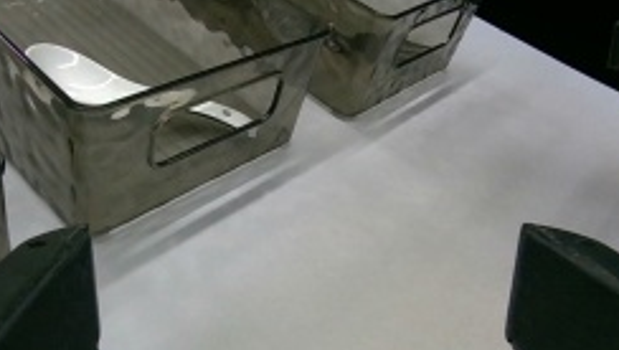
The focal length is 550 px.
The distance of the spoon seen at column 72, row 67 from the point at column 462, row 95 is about 29.2 cm.
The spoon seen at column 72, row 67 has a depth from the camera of 30.7 cm.
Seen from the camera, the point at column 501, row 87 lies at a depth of 47.8 cm.
